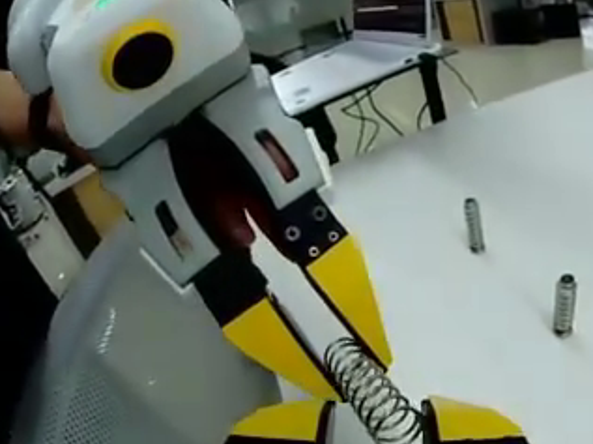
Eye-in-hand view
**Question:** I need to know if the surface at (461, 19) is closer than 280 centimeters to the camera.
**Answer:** No.

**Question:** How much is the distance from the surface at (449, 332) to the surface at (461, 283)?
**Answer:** Approximately 6 centimeters.

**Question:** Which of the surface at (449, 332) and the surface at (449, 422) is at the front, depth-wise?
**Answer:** The closer one is the surface at (449, 422).

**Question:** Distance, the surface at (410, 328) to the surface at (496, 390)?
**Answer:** About 10 centimeters apart.

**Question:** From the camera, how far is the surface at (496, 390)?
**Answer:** 23 centimeters from the camera.

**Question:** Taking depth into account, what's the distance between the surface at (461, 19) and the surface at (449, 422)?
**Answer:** About 556 centimeters apart.

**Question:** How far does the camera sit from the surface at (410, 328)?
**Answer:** I'd say 32 centimeters.

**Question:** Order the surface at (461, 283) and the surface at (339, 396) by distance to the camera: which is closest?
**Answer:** That's the surface at (339, 396).

